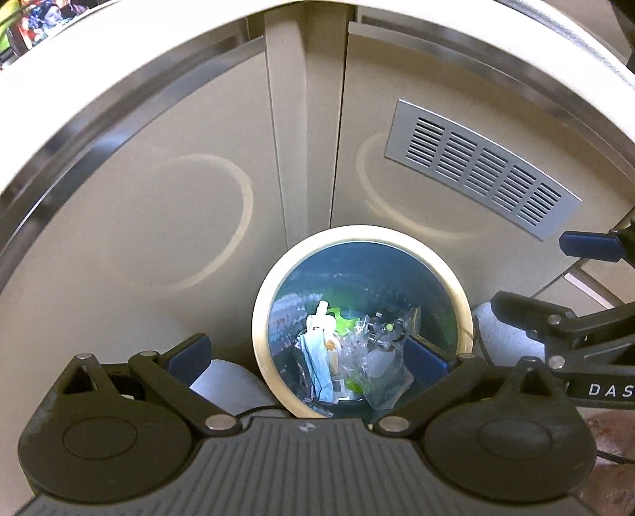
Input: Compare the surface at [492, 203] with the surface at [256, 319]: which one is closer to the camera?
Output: The surface at [492, 203].
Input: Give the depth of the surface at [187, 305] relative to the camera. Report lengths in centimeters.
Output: 29.9 centimetres.
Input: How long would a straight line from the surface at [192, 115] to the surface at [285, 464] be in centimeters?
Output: 21.6 centimetres.
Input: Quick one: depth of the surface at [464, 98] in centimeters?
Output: 21.9 centimetres.
